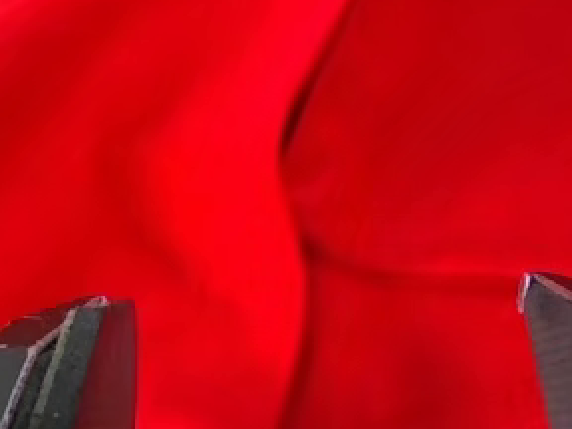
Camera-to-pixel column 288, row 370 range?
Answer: ~5.1 inches
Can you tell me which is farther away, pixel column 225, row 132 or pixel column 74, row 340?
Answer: Pixel column 225, row 132
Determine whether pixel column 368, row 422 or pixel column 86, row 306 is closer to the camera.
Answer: Pixel column 86, row 306
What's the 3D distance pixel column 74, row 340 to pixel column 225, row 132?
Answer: ~3.1 inches
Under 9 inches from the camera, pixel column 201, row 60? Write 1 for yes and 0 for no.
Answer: 1
